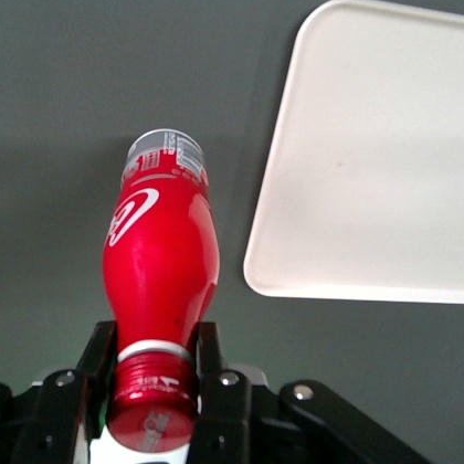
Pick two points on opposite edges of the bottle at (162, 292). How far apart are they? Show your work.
Real size ≈ 3.9 cm
Edges: (106, 292), (213, 292)
Size in the image = 213 − 106 = 107 px
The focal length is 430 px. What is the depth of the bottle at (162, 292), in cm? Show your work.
Distance from the camera = focal length × real size / size in the image = 430 × 3.9 / 107 = 15.7 cm
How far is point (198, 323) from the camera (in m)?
0.146
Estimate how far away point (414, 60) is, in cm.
33.7
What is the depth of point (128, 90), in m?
0.322
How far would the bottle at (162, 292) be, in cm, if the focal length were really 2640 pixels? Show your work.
Distance from the camera = focal length × real size / size in the image = 2640 × 3.9 / 107 = 96.2 cm
